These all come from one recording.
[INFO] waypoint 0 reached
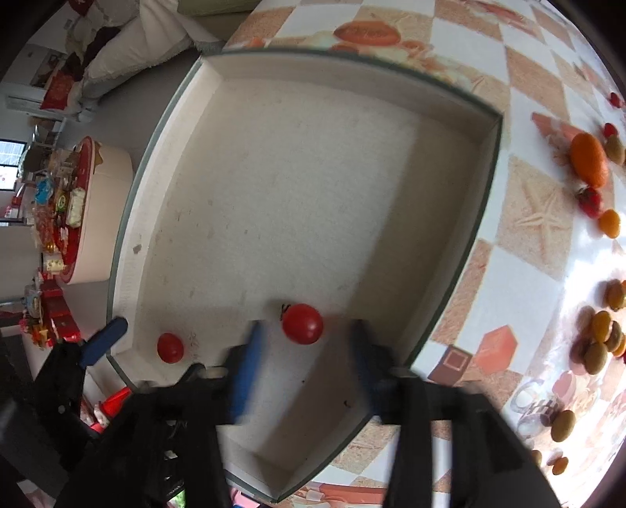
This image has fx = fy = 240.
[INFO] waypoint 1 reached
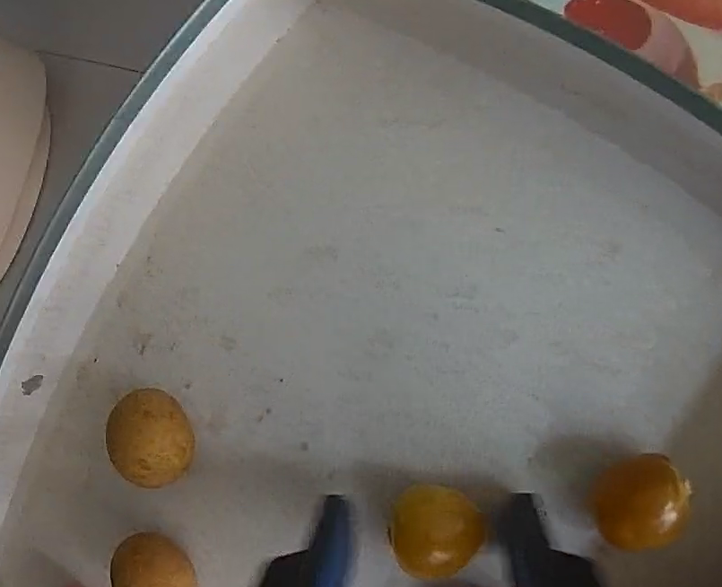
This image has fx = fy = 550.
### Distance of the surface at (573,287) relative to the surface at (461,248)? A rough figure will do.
1 inch

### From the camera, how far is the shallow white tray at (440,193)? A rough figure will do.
6 inches

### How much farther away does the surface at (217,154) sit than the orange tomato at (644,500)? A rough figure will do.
3 inches

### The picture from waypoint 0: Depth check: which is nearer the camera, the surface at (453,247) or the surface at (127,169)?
the surface at (453,247)

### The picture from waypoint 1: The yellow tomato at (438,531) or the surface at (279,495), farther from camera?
the surface at (279,495)

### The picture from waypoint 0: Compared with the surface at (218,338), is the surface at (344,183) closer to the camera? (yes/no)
yes

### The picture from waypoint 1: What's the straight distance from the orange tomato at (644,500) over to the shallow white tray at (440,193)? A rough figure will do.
4 inches

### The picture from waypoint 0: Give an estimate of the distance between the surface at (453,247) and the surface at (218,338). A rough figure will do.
6 inches

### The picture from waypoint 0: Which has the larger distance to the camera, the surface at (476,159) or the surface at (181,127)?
the surface at (181,127)

